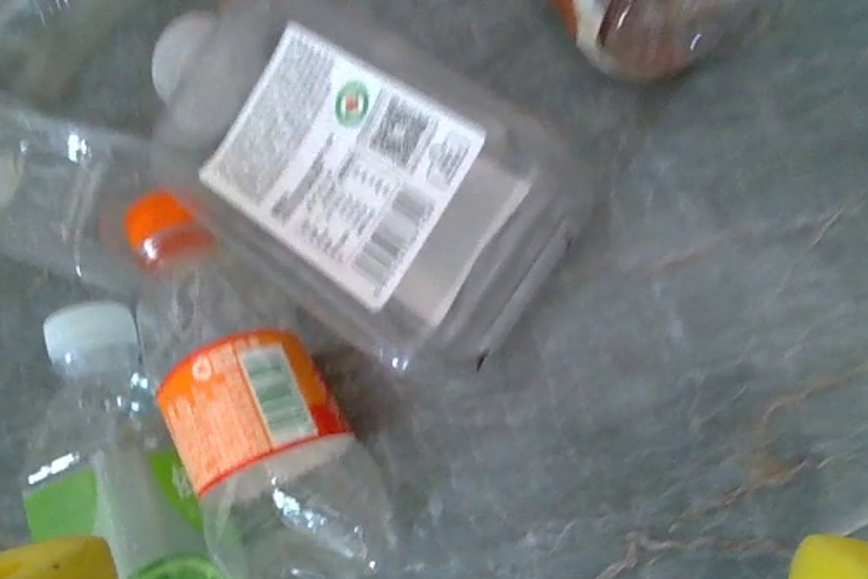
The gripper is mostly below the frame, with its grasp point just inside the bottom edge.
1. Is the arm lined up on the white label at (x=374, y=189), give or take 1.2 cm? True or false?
false
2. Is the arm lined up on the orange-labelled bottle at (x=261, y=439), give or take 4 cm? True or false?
false
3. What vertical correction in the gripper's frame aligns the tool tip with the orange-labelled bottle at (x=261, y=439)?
Move the gripper 5.4 cm down.
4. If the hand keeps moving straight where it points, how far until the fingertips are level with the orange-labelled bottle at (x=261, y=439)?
Roughly 10.2 cm.
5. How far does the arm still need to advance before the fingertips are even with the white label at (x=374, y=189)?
Roughly 13.2 cm ahead of the tips.
